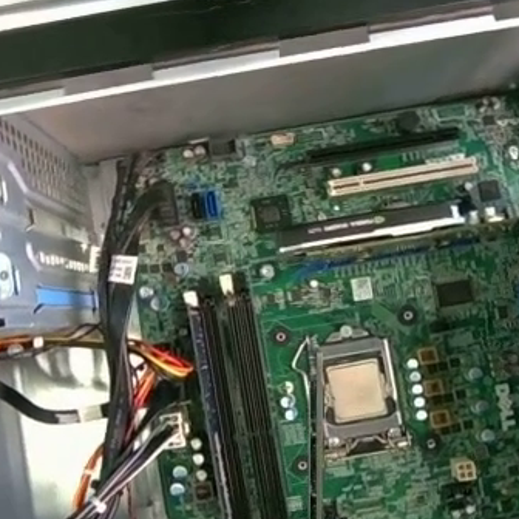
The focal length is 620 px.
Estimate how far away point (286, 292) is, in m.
0.356
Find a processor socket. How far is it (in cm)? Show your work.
Location: (362, 417)
Endpoints: (350, 338), (367, 451)
Apparent size = sqrt((367 - 350)^2 + (451 - 338)^2) = 114 px
True size ≈ 6.5 cm
Distance from the camera = focal length * true size / apparent size = 620 * 6.5 / 114 = 35.4 cm
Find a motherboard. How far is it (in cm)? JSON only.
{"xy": [345, 271], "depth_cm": 35.6}
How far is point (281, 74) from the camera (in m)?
0.283
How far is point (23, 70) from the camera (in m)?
0.208
